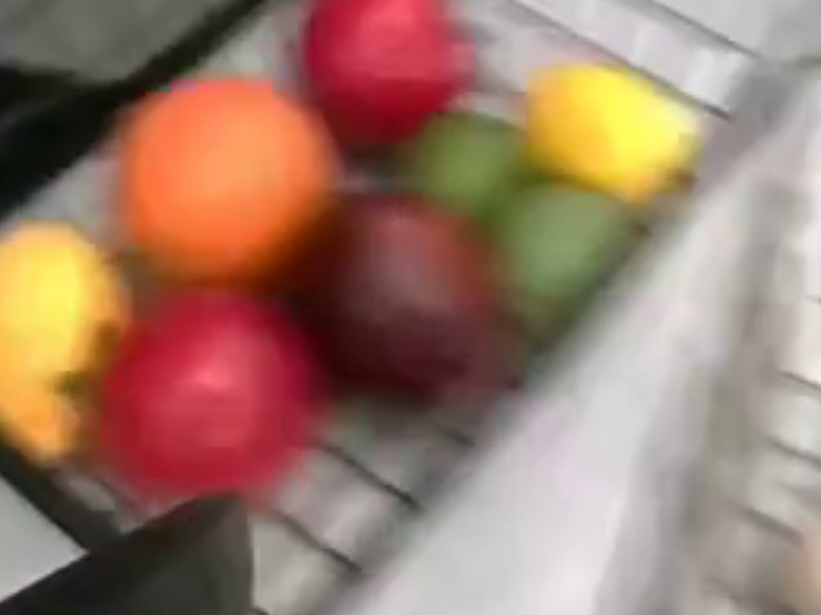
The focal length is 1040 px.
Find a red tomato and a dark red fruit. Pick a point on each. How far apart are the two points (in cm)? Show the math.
Red tomato: at (210, 378), depth ~ 29.4 cm
Dark red fruit: at (407, 321), depth ~ 31.0 cm
Offset across the image ~ 5.7 cm
Depth offset = 31.0 - 29.4 = 1.6 cm
Total distance = sqrt(offset across the image**2 + depth offset**2) = sqrt(5.7**2 + 1.6**2) = 5.9 cm
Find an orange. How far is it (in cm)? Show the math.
Location: (226, 150)
Opposite edges: (122, 180), (334, 180)
Apparent size = 334 - 122 = 212 px
Real size ~ 6.8 cm
Depth = focal length * real size / apparent size = 1040 * 6.8 / 212 = 33.4 cm
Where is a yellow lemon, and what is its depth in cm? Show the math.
Location: (607, 125)
Opposite edges: (526, 102), (689, 156)
Apparent size = sqrt((689 - 526)**2 + (156 - 102)**2) = 172 px
Real size ~ 6.3 cm
Depth = focal length * real size / apparent size = 1040 * 6.3 / 172 = 38.1 cm
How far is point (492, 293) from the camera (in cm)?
32.9
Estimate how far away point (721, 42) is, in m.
0.454
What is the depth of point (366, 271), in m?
0.309
